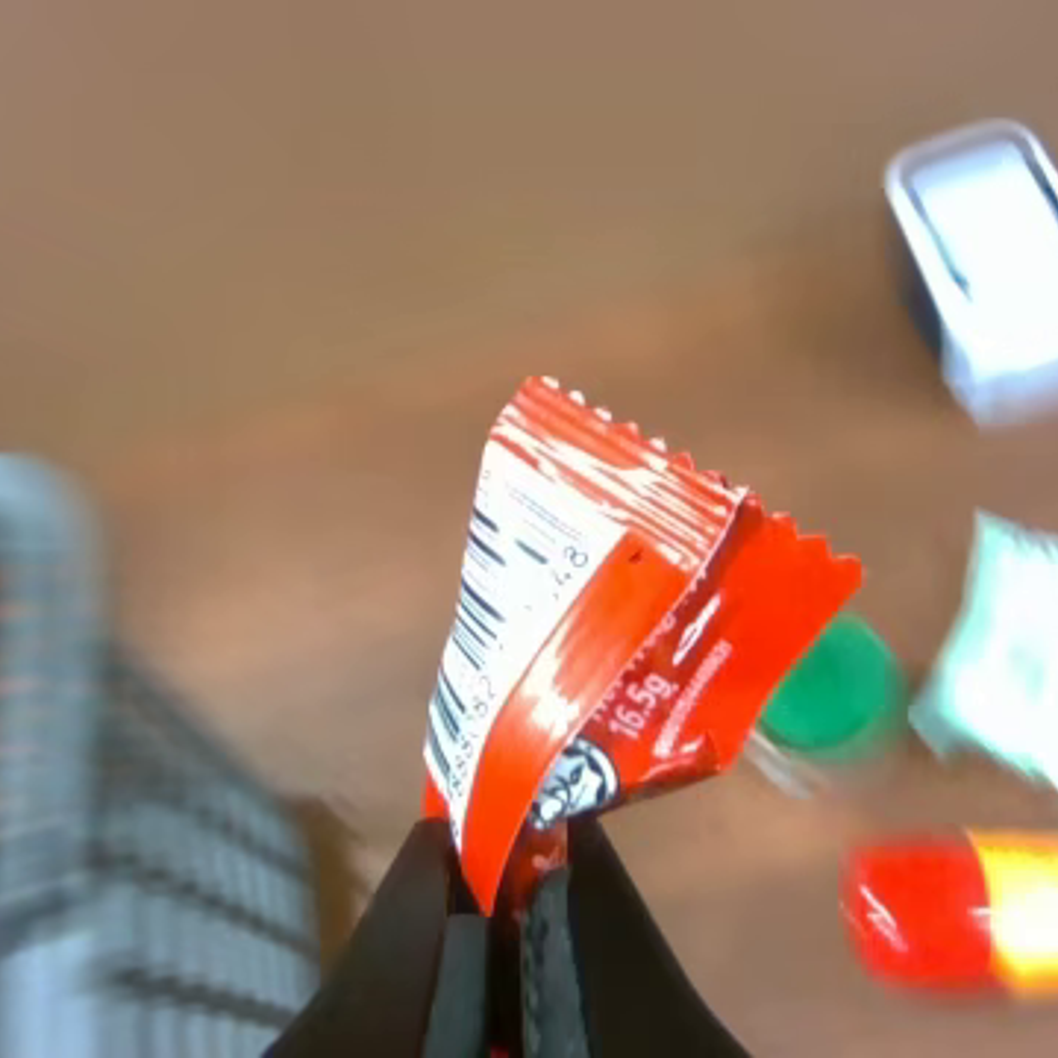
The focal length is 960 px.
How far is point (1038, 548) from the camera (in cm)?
47.3
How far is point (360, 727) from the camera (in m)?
0.554
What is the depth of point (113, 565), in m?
0.665
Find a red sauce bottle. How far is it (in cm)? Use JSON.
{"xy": [988, 912], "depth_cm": 37.4}
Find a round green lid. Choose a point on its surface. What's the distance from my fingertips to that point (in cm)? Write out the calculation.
Where the fingertips would meet: pixel (500, 868), depth ≈ 9.5 cm
Round green lid: pixel (833, 709), depth ≈ 40.4 cm
Ahead = object depth - fingertip depth = 40.4 - 9.5 = 30.9 cm
Right of the fingertips ≈ 13.8 cm
Down from the fingertips ≈ 4.2 cm
Distance = sqrt(ahead^2 + right^2 + down^2) = sqrt(30.9^2 + 13.8^2 + 4.2^2) = 34.1 cm
